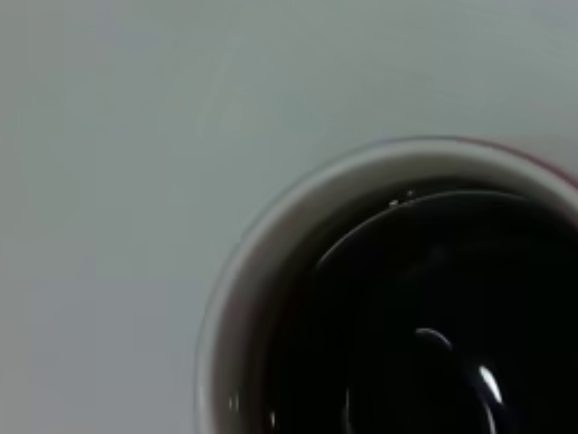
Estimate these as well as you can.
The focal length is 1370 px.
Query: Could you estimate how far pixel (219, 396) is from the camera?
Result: From the viewpoint of this photo, pixel (219, 396) is 22.9 cm away.
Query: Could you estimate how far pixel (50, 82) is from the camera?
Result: From the viewpoint of this photo, pixel (50, 82) is 33.9 cm away.
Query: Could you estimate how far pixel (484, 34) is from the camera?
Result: From the viewpoint of this photo, pixel (484, 34) is 31.4 cm away.
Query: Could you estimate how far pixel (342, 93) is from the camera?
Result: From the viewpoint of this photo, pixel (342, 93) is 32.0 cm away.
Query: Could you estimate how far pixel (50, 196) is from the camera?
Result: From the viewpoint of this photo, pixel (50, 196) is 33.5 cm away.
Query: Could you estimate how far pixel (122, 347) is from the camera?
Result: From the viewpoint of this photo, pixel (122, 347) is 32.6 cm away.
